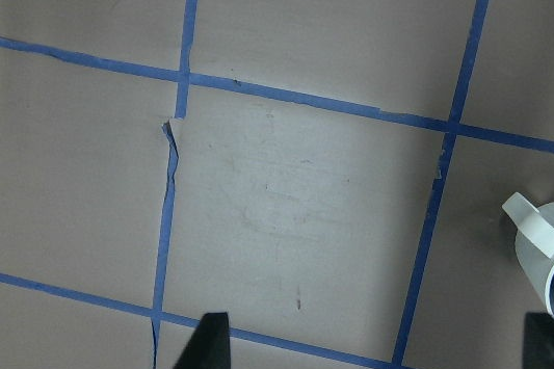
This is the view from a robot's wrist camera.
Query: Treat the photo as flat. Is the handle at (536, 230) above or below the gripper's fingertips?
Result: above
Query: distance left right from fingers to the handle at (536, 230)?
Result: right: 5.1 inches
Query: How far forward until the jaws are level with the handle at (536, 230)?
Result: 7.2 inches
